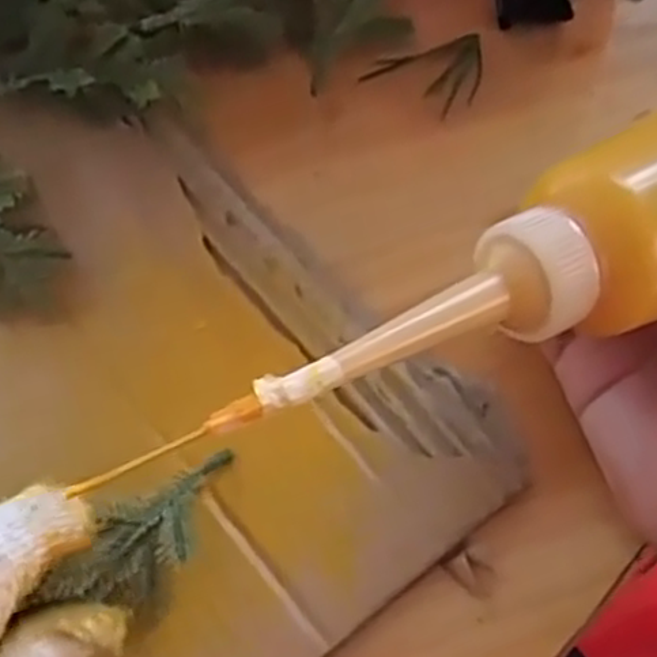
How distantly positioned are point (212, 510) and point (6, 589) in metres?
0.077

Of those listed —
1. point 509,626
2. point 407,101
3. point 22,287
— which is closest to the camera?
point 509,626

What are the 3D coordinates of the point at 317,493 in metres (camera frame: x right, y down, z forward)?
(-0.003, 0.051, 0.290)

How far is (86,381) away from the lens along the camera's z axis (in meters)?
0.321

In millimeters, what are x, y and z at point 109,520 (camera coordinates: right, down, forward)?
(-64, 56, 275)

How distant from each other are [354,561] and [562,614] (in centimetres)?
6.5

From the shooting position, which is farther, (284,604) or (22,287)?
(22,287)

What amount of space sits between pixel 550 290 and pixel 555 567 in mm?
106

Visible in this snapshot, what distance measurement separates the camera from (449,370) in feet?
1.014

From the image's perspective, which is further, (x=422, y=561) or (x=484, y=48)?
(x=484, y=48)

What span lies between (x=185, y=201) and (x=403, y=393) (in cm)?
10.7

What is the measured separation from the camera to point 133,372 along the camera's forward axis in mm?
322

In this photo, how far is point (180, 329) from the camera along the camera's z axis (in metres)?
0.326

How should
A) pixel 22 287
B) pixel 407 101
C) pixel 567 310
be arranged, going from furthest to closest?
pixel 407 101 > pixel 22 287 > pixel 567 310

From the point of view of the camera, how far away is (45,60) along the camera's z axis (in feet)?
1.158

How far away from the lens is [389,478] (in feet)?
0.955

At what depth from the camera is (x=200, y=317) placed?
1.070ft

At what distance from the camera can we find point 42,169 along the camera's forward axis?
358mm

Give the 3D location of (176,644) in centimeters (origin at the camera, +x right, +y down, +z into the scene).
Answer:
(-4.5, 9.3, 27.2)

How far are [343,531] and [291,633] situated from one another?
34mm

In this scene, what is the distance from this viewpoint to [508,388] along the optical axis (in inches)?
12.02

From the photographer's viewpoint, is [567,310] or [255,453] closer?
[567,310]
